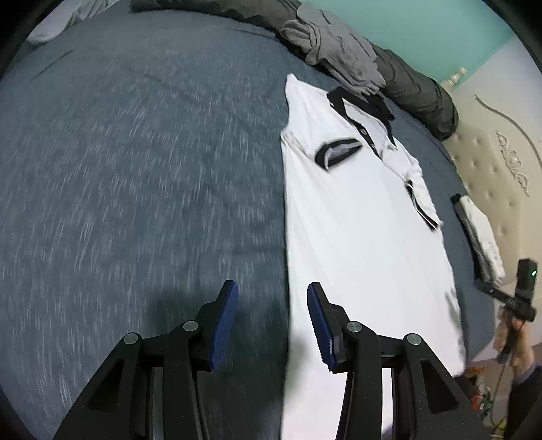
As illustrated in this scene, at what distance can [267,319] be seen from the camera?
0.561 feet

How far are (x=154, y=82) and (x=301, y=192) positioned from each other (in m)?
0.277

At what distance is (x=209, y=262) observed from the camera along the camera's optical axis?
169mm

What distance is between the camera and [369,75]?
570mm

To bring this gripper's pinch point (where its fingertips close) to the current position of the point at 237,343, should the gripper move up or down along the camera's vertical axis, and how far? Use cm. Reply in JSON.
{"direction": "down", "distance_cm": 5.9}

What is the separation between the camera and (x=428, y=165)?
0.596m

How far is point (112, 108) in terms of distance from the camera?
174mm

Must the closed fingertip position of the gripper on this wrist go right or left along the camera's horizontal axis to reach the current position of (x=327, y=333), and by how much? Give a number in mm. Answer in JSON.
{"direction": "right", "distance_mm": 23}

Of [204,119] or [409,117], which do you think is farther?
[409,117]

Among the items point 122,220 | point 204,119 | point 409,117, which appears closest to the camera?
point 122,220

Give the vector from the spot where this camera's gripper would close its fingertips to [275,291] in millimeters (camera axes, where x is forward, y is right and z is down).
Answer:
(54, 4, 21)

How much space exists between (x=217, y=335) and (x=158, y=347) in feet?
0.083

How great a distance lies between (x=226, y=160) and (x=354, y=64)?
669 millimetres

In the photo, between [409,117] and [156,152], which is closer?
[156,152]

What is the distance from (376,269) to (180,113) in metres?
0.324

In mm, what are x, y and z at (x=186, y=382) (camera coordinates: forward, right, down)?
(46, -25, 45)

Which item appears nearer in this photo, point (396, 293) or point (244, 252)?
point (244, 252)

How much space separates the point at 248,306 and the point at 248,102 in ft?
0.925

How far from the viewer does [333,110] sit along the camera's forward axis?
37.5cm

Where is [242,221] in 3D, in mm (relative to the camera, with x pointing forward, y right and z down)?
(198, -27, -8)

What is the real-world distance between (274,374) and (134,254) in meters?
0.157

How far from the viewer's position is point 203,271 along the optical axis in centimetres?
16.4

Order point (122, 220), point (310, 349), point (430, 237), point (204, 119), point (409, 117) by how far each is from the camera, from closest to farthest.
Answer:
1. point (122, 220)
2. point (310, 349)
3. point (204, 119)
4. point (430, 237)
5. point (409, 117)

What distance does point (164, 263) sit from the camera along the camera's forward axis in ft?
0.498

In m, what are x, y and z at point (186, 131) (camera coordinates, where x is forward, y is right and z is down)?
(0.209, -0.098, -0.114)

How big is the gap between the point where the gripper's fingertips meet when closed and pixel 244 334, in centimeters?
6.3

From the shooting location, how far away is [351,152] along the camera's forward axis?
0.325 metres
